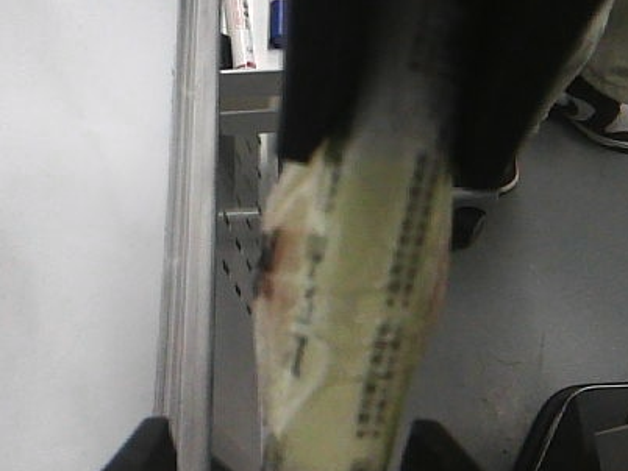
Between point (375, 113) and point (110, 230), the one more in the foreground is point (375, 113).
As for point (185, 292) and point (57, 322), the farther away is point (185, 292).
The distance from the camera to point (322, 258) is 0.092 metres.
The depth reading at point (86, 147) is 0.258 metres.
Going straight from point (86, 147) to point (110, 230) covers 0.030 metres.
